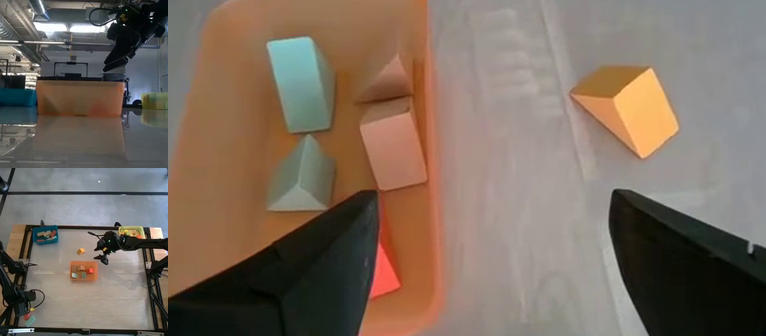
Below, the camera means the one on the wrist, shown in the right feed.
So if I just push forward from here, do I pass within 0.05 m of the orange block at (x=630, y=108)?
no
Given the gripper's current pointing direction, how far ahead of the fingertips is the orange block at (x=630, y=108)?
The gripper's remaining advance to be level with the orange block at (x=630, y=108) is 0.127 m.
